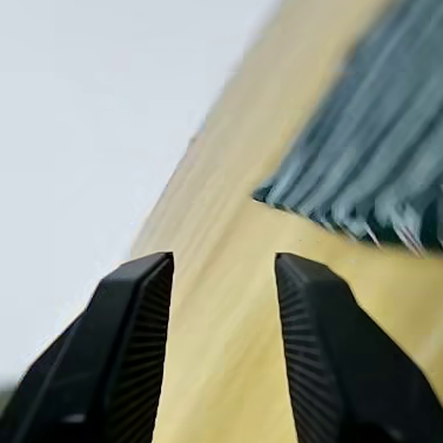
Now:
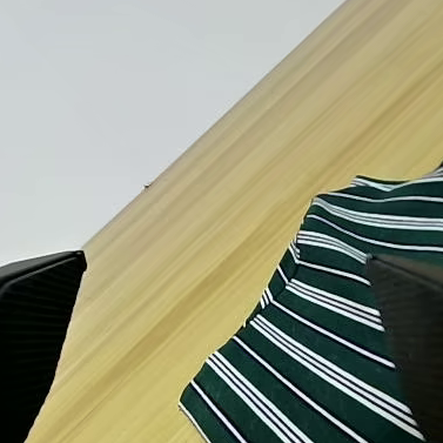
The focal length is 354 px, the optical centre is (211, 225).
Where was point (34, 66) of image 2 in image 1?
[73, 37]
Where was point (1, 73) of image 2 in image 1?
[49, 51]
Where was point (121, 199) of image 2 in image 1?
[175, 141]
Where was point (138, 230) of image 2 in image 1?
[196, 159]
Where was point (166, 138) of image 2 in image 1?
[201, 72]
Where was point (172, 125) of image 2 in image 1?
[204, 57]
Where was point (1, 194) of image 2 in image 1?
[77, 160]
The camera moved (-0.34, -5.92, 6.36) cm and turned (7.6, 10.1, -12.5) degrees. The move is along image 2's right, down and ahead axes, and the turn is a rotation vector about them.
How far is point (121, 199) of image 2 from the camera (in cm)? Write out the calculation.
Match in image 1: (175, 141)
Lens distortion: small
With the camera's turn undone = (175, 141) rotated by (-7.6, -10.1, 12.5) degrees = (127, 175)
Shift in y = 175 − 199 = -24 px
Pixels from centre = 175 − 225 = -50 px
Depth = (focal length × move down − pixels from centre × move ahead) / shift = (354 × (-5.92) − (-50) × 6.36) / (-24) = (-2095.68 − (-318)) / (-24) = -1777.68 / (-24) = 74.1 cm
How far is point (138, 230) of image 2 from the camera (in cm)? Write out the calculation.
Match in image 1: (196, 159)
Lens distortion: small
With the camera's turn undone = (196, 159) rotated by (-7.6, -10.1, 12.5) degrees = (143, 197)
Shift in y = 197 − 230 = -33 px
Pixels from centre = 197 − 225 = -28 px
Depth = (focal length × move down − pixels from centre × move ahead) / shift = (354 × (-5.92) − (-28) × 6.36) / (-33) = (-2095.68 − (-178.08)) / (-33) = -1917.6 / (-33) = 58.1 cm
